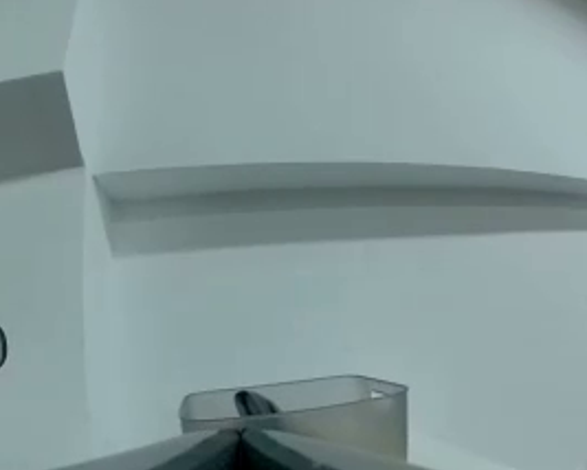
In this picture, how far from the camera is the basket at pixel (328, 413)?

42.6 centimeters.

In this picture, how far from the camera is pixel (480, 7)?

119.5 centimeters.

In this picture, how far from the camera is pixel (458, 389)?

83.9 centimeters.

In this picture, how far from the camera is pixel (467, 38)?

107.6 centimeters.

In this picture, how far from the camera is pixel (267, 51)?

82.4 centimeters.

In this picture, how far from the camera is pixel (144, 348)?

67.8 centimeters.

